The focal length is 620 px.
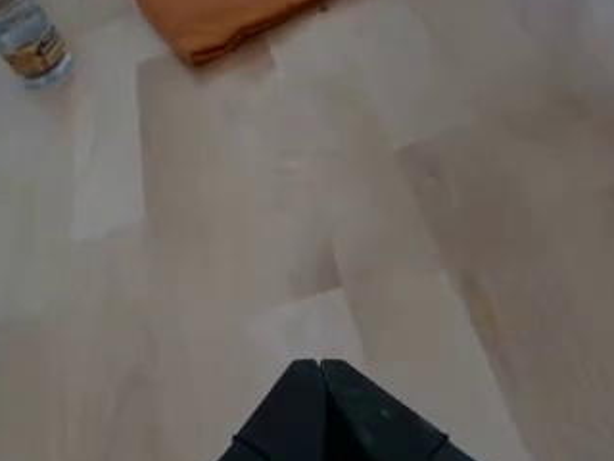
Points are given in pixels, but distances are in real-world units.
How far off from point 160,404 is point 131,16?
0.31 m

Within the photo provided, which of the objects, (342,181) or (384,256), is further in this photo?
(342,181)

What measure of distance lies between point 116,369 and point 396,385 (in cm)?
12.3

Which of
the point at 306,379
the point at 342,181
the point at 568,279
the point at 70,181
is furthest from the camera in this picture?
the point at 70,181

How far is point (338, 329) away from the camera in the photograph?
25.7 cm

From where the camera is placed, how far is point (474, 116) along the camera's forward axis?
31.4 centimetres

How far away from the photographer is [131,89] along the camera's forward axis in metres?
0.39

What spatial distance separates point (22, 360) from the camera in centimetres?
28.1

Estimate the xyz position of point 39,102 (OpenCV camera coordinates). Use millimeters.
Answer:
(-179, -85, 410)

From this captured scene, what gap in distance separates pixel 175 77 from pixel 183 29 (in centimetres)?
3.4

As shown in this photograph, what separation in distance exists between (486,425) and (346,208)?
0.387 feet

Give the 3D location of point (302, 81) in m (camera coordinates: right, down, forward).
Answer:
(-0.004, -0.083, 0.359)

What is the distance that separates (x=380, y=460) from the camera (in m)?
0.07

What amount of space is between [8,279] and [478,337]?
0.773 ft

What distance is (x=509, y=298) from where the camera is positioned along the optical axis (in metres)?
0.25

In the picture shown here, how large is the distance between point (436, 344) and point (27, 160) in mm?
272

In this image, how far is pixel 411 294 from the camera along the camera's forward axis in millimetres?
260

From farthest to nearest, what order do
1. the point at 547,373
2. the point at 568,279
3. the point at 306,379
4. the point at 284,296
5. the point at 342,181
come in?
1. the point at 342,181
2. the point at 284,296
3. the point at 568,279
4. the point at 547,373
5. the point at 306,379

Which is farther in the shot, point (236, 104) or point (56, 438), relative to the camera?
point (236, 104)

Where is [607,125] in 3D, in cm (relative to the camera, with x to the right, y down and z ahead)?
(13.4, -4.6, 29.2)

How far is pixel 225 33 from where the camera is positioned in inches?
15.23

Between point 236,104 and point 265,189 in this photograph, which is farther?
point 236,104

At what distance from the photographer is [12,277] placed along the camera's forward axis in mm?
316
